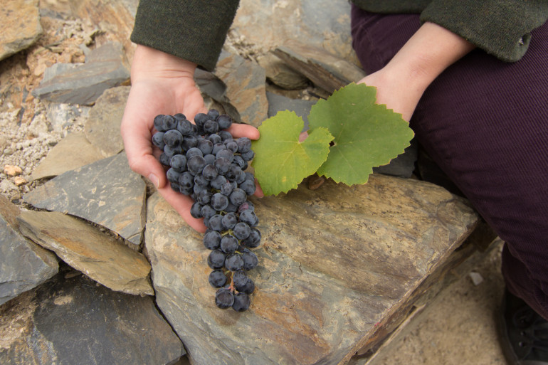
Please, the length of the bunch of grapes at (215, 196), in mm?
About 174 mm
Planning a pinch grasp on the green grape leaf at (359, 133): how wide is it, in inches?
About 3.7 in
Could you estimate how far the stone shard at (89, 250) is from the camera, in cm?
About 47.7 cm
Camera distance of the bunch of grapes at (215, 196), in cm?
About 41.4 cm
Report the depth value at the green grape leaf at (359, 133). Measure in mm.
About 465 mm
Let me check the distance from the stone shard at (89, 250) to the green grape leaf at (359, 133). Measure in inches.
About 11.4 in
